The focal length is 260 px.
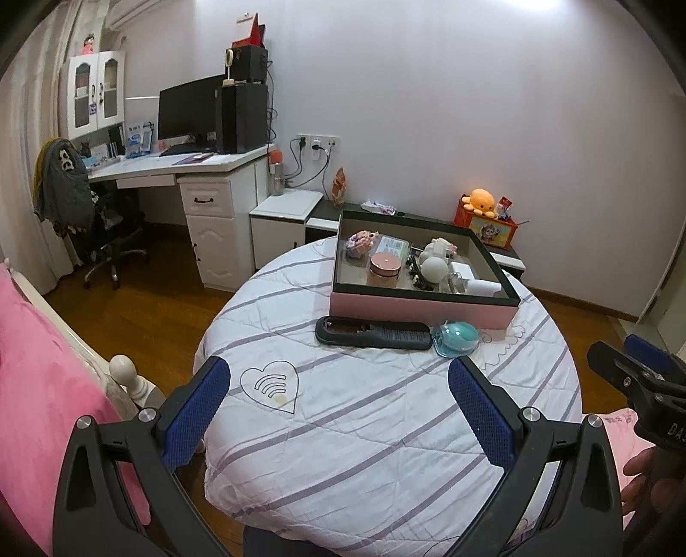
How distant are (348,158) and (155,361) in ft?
4.863

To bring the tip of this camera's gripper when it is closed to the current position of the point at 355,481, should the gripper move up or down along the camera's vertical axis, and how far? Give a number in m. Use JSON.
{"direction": "down", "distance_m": 0.145}

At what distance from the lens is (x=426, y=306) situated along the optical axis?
334 mm

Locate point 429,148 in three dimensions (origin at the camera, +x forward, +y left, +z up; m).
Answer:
(1.264, -0.509, 0.742)

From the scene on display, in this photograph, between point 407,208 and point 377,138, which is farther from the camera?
point 407,208

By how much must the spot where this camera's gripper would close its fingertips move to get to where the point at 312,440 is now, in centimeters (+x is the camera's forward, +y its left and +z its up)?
(8.9, 2.3, -11.6)

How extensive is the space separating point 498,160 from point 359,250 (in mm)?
1338

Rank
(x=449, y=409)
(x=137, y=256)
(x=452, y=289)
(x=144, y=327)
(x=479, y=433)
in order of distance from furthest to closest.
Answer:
1. (x=137, y=256)
2. (x=144, y=327)
3. (x=452, y=289)
4. (x=449, y=409)
5. (x=479, y=433)

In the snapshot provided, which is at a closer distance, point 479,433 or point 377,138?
point 479,433

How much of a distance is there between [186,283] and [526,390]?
1.690m

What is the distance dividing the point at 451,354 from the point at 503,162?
4.734ft

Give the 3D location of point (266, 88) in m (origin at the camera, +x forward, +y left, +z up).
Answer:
(1.105, 0.381, 1.047)

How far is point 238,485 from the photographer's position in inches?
7.30

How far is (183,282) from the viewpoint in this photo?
1461mm

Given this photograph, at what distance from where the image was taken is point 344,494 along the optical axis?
17.7cm

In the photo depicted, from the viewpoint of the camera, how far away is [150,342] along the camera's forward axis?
108.0 cm

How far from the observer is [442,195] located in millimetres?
1411

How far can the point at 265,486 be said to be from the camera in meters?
0.179

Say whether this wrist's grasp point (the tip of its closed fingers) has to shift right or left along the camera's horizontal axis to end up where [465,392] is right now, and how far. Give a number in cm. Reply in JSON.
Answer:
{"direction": "right", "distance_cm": 5.2}

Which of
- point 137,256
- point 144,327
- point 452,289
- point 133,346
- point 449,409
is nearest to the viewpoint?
point 449,409

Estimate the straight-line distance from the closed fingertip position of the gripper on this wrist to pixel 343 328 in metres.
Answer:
0.201

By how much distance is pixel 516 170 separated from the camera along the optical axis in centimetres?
120.1

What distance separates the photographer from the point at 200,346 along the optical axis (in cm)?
34.8

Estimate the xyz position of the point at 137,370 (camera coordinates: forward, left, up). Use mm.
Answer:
(942, 953, -422)

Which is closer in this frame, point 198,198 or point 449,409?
point 449,409

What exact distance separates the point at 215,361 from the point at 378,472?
19.3 cm

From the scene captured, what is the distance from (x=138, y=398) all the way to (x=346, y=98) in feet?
5.088
